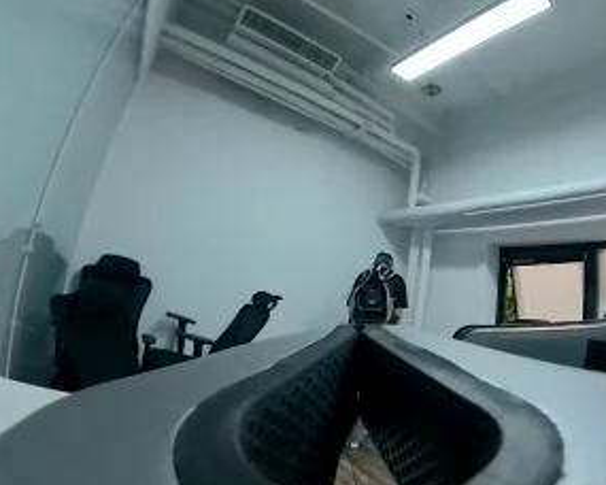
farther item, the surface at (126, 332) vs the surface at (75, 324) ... surface at (126, 332)
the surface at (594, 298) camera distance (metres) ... 2.10
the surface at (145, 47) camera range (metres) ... 1.85
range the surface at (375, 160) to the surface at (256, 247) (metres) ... 1.72
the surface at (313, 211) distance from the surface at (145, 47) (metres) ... 2.06
